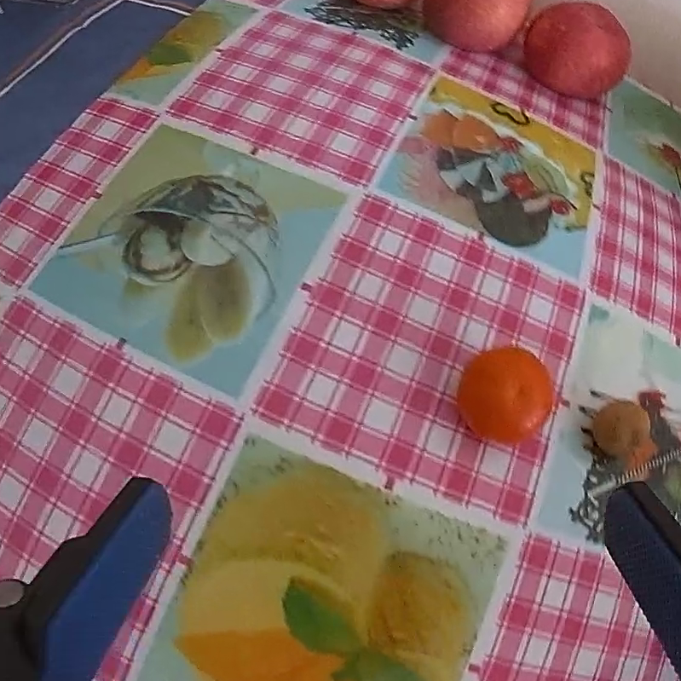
**Question:** With the gripper opened to 10 centimetres, will the orange tangerine at <504, 395> fit between the fingers? Answer yes or no.
**Answer:** yes

**Question:** Tell me the distance from the viewpoint to the small brown fruit at <622, 427>. Round it. Spell it out.
**Answer:** twenty-one centimetres

**Question:** How far away from the viewer does the orange tangerine at <504, 395> sit? Round it. Spell it out.
**Answer:** nineteen centimetres

